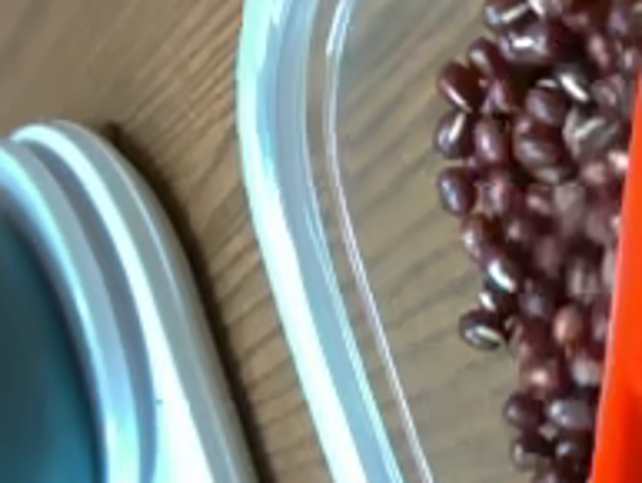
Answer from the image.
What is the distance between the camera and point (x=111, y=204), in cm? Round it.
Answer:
36 cm
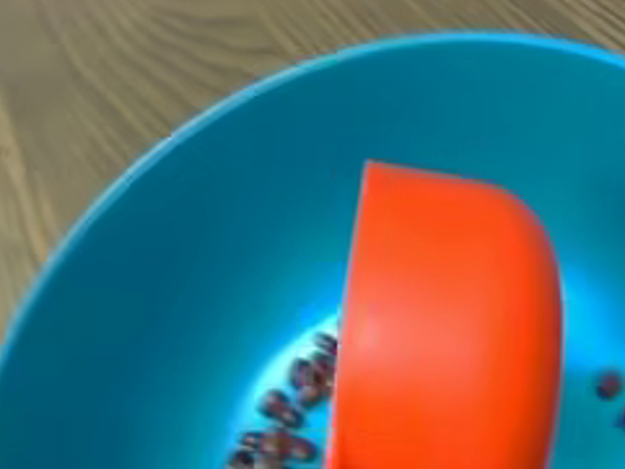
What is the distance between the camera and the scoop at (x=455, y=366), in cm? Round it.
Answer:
10 cm
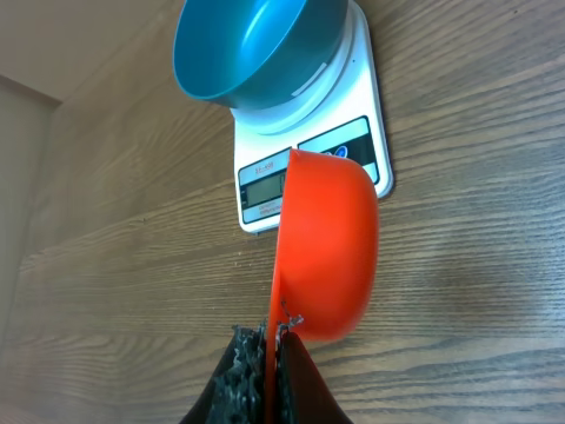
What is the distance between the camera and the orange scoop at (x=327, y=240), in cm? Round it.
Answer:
10 cm
